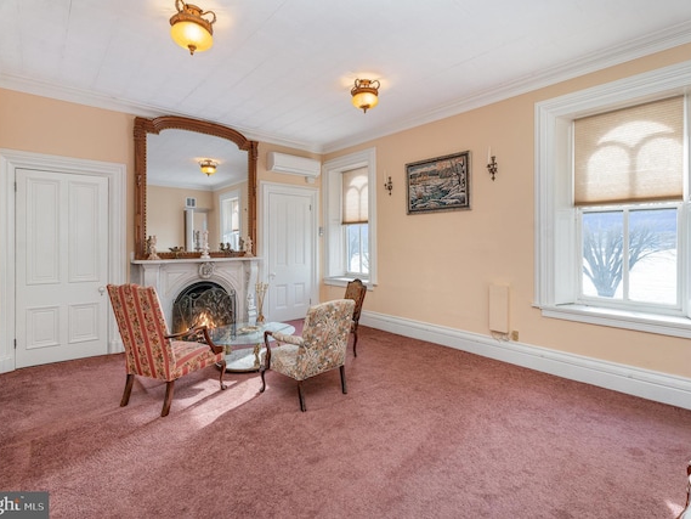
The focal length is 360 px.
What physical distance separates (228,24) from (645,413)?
431 centimetres

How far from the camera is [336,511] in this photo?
5.70 feet

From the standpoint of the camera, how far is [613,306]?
3350 millimetres

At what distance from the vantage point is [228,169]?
5.22m

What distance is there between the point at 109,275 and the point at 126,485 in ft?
9.79

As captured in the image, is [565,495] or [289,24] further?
[289,24]

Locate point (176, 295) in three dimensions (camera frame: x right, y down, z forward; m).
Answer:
(-2.17, 0.47, 4.68)

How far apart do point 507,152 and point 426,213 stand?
1.21 metres

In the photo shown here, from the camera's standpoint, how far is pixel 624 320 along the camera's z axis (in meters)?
3.06

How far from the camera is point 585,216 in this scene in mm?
3550

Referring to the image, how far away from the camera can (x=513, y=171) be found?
12.4ft

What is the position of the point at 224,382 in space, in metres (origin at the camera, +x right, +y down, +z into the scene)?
(-1.13, 1.14, 3.37)

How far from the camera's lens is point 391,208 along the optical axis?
5.14 meters

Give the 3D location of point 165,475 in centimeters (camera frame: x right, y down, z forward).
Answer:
(-99, 120, 202)

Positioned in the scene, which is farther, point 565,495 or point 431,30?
point 431,30

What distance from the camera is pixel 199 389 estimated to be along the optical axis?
3202 millimetres

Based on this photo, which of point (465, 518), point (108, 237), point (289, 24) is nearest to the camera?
point (465, 518)

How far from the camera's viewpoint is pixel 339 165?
591 centimetres

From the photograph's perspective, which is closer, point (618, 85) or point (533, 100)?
point (618, 85)

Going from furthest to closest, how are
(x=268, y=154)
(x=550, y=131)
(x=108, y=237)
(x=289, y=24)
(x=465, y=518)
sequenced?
(x=268, y=154)
(x=108, y=237)
(x=550, y=131)
(x=289, y=24)
(x=465, y=518)

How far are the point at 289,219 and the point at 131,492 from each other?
4.43 meters

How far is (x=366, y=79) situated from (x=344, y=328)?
2.49 metres

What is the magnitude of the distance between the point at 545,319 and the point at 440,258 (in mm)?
1403
